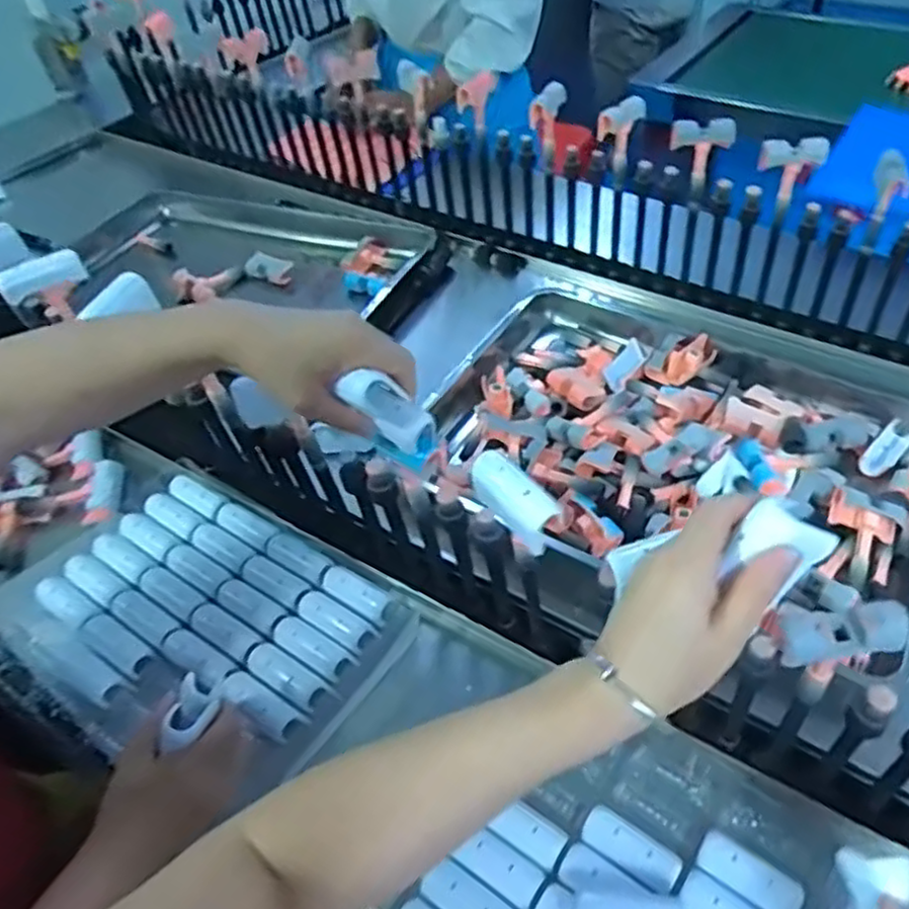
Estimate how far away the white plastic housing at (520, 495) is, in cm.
49.5
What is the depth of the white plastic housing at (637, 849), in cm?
53.6
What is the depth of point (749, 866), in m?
0.512
